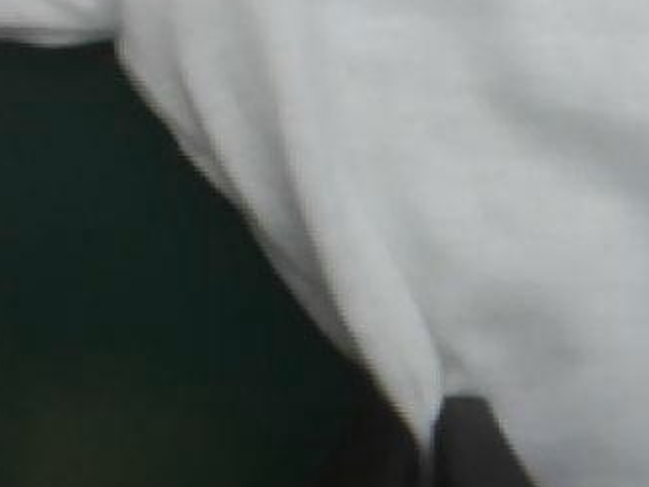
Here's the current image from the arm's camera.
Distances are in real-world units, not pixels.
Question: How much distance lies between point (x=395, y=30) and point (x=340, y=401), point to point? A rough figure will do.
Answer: roughly 2 inches

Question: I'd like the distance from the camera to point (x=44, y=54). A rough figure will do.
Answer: I'd say 5 inches.

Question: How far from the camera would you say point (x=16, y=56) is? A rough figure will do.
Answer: Point (x=16, y=56) sits about 5 inches away.

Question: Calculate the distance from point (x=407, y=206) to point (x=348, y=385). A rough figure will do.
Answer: It's about 1 inch.

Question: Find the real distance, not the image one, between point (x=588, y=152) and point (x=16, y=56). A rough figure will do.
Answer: About 3 inches.

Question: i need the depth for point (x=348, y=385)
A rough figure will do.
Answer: Roughly 5 inches from the viewpoint.

